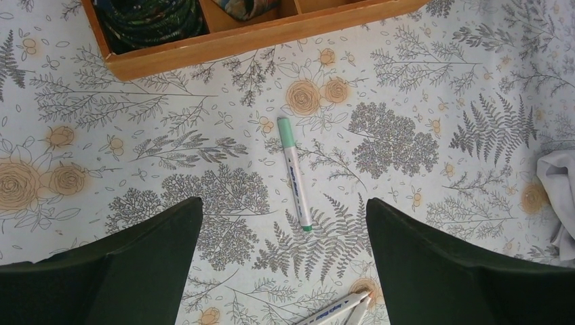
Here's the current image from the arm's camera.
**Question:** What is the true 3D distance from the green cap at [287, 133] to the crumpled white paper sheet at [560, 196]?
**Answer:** 40.2 cm

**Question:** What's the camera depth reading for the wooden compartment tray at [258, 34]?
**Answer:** 26.6 cm

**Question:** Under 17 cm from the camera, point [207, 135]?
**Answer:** No

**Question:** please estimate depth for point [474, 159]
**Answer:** 38.4 cm

